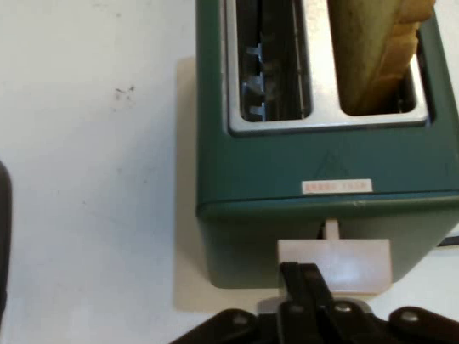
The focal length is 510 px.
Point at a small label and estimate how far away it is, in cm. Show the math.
Pixel: (327, 186)
Endpoints: (302, 188), (371, 185)
Span in pixels = √((371 - 302)² + (188 - 185)²) = 69 px
Physical span ≈ 3.0 cm
Distance = focal length × physical span / span in pixels = 510 × 3.0 / 69 = 22.2 cm
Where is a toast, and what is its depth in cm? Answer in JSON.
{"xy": [374, 31], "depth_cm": 25.6}
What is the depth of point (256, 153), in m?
0.242
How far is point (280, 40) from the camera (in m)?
0.358
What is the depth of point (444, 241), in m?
0.375
